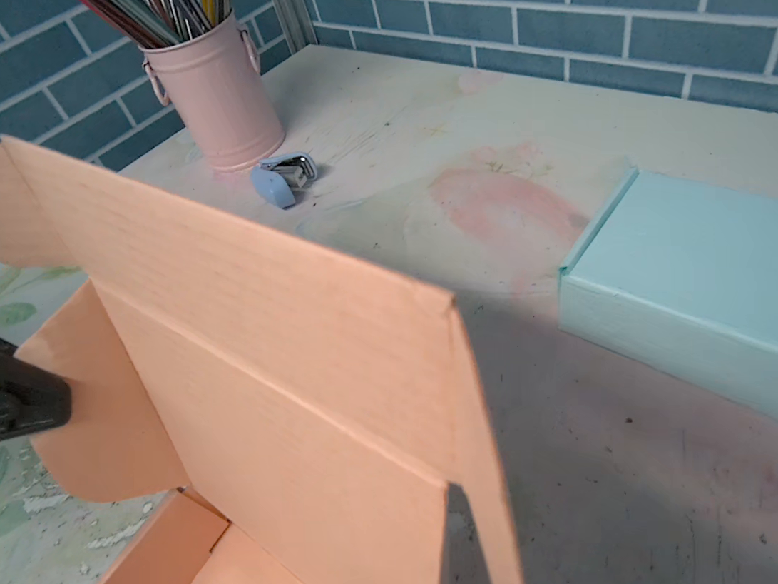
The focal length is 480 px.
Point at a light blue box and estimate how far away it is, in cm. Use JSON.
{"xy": [754, 293], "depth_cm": 24.4}
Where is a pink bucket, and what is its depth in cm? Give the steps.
Position in the image: (207, 73)
Endpoints: (180, 115), (262, 81)
Apparent span = sqrt((262 - 180)^2 + (115 - 81)^2) = 89 px
Actual span ≈ 8.6 cm
Depth = focal length * actual span / apparent span = 480 * 8.6 / 89 = 46.4 cm
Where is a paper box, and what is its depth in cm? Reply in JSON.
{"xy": [269, 371], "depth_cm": 12.2}
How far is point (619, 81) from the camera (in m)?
0.50
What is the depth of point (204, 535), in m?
0.25
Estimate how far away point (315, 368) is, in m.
0.11
